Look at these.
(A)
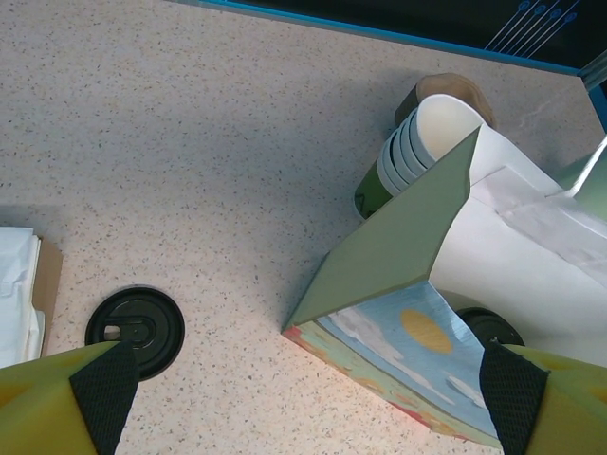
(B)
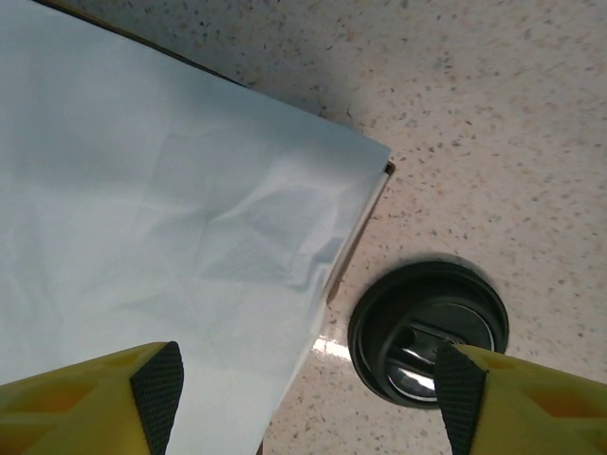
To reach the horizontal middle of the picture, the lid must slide left.
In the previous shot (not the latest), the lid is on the left.
